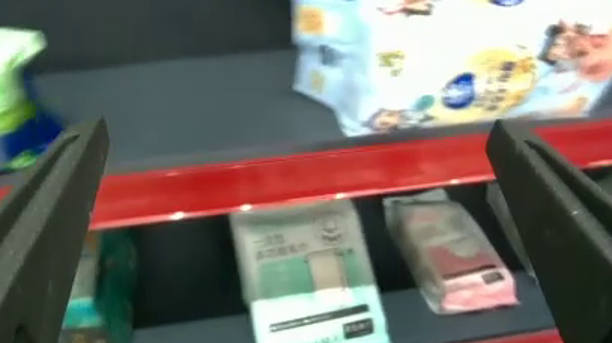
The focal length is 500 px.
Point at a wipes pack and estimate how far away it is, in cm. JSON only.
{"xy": [310, 289], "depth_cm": 65.5}
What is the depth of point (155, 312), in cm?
70.4
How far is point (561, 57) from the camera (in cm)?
33.5
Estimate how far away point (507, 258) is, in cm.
78.0
